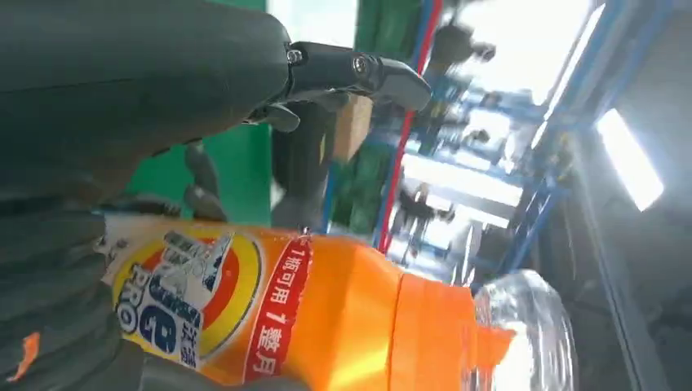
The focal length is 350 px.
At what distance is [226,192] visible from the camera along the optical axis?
0.786 metres
